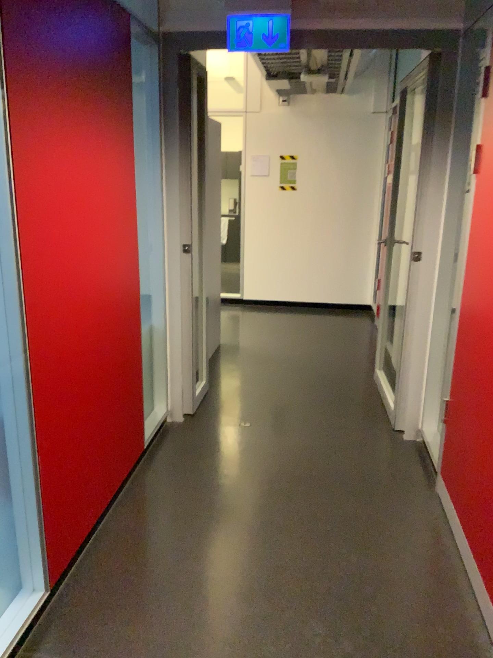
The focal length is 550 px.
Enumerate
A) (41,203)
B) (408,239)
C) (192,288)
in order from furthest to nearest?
(192,288)
(408,239)
(41,203)

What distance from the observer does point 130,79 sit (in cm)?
260

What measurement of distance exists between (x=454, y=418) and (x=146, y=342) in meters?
1.53

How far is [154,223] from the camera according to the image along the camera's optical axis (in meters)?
2.93

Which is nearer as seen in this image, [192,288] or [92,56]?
[92,56]

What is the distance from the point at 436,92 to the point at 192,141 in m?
1.33

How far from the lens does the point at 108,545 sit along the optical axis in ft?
7.40

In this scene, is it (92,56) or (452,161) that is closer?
(92,56)

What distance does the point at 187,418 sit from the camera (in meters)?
3.43

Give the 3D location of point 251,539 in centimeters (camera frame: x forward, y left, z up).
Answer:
(230, -3, -91)

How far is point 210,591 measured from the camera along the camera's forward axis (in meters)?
2.01

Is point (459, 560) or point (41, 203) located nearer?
point (41, 203)

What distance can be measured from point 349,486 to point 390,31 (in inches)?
89.0

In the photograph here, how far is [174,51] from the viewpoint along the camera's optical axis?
9.58ft

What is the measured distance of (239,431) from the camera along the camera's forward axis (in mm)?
3289

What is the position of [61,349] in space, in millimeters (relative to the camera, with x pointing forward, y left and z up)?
(1888, 632, -95)

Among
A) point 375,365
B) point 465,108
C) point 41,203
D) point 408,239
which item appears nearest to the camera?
point 41,203

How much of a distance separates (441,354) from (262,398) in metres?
1.37

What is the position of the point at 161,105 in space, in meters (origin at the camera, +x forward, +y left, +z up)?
(2.94, 0.45, 1.16)

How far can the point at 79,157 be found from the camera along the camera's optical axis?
197 centimetres

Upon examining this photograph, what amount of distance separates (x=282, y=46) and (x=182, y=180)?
0.87 meters

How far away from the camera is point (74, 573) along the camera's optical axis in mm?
2086

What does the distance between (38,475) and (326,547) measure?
1.19 m
